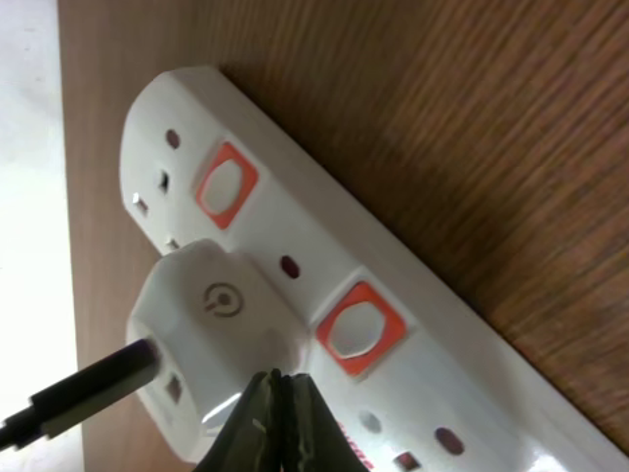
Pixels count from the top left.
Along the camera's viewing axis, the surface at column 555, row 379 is 10.4 centimetres out.
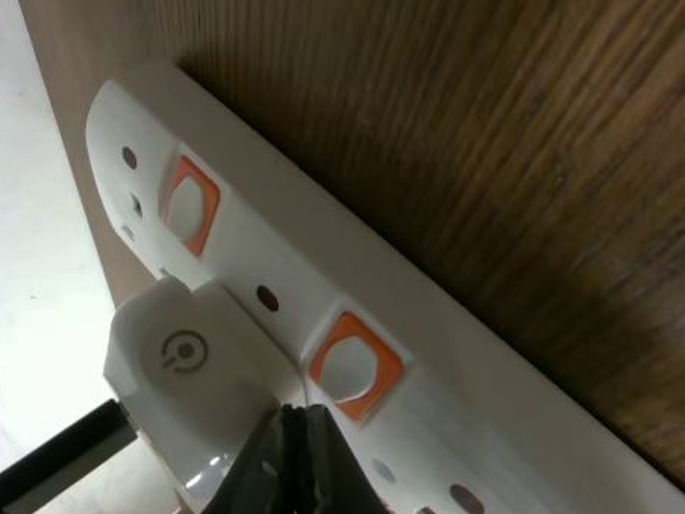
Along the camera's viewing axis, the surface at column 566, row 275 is 8.3 centimetres out.
